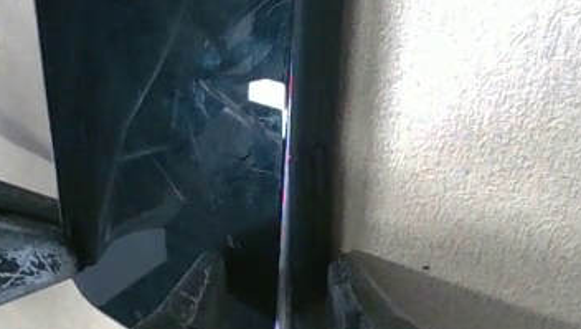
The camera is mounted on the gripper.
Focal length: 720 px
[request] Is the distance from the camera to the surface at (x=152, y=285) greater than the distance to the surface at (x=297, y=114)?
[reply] yes
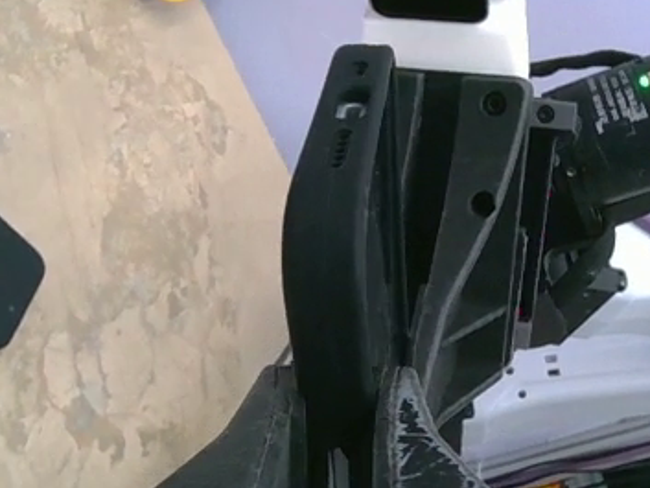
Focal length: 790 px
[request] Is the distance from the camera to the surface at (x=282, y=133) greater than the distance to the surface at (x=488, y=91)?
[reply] yes
